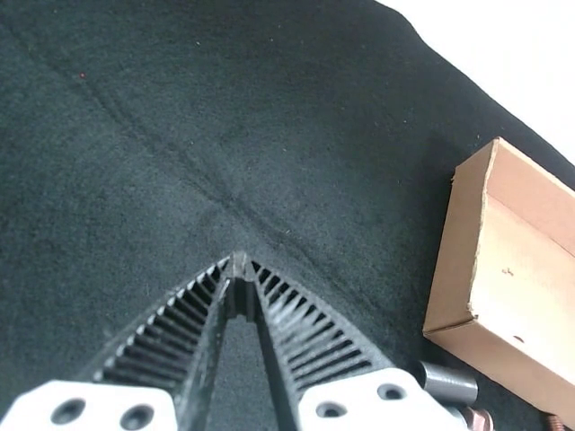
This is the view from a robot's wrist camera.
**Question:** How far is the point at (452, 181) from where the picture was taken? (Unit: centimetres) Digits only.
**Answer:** 34.4

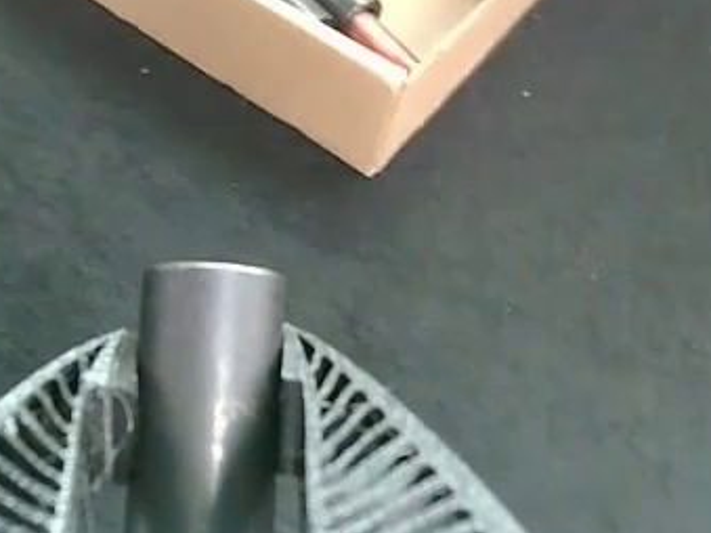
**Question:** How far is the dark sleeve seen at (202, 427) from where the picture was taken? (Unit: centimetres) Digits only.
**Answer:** 12.2

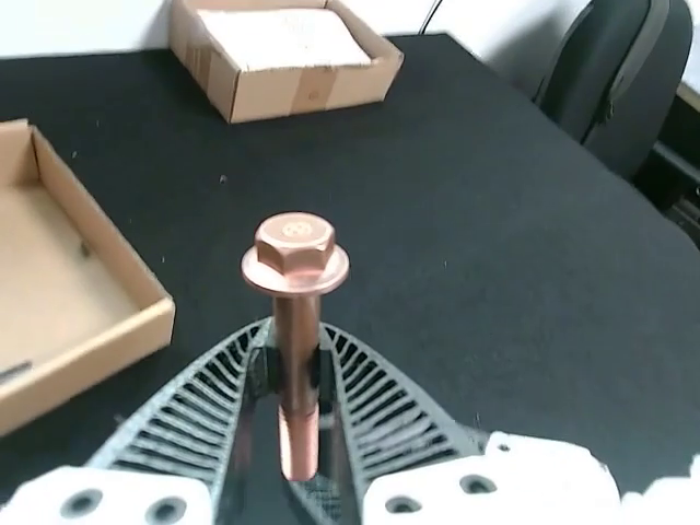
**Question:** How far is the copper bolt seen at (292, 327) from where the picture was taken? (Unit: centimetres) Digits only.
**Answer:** 10.8

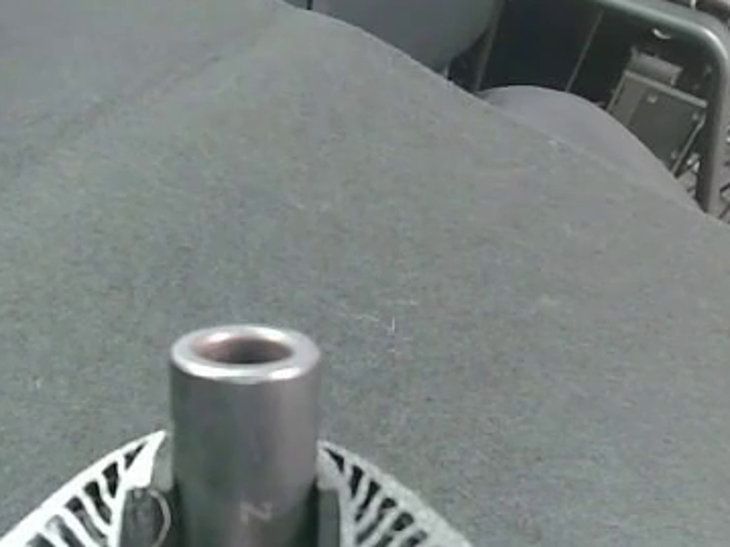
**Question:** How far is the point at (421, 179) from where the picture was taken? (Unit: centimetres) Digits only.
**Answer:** 43.2

